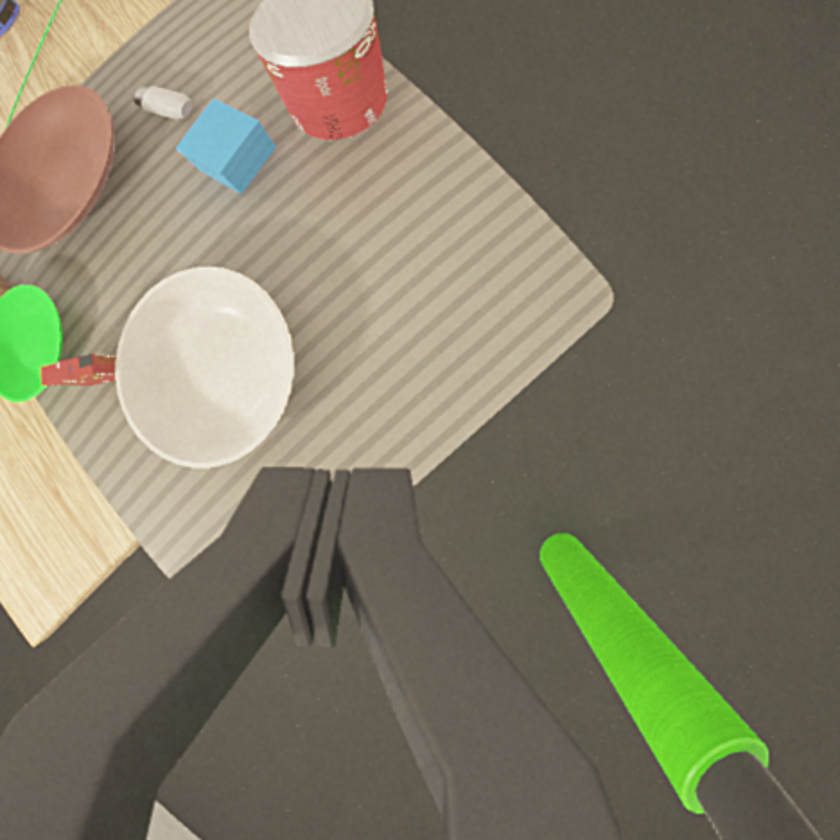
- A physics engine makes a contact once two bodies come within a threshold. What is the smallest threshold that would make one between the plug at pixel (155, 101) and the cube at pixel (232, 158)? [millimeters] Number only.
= 40
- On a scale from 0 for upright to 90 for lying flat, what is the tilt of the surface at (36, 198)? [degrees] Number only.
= 88
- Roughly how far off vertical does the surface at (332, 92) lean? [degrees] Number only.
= 0
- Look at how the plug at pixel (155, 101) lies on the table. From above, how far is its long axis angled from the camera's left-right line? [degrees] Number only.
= 25
